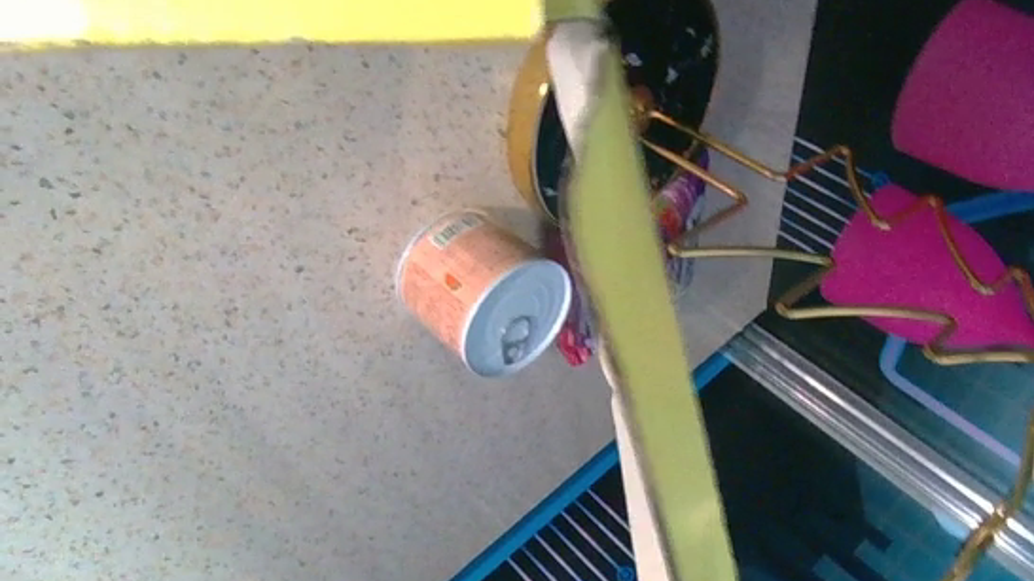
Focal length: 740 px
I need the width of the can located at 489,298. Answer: 6.8 cm.
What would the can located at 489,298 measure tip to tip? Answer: 9.5 cm.
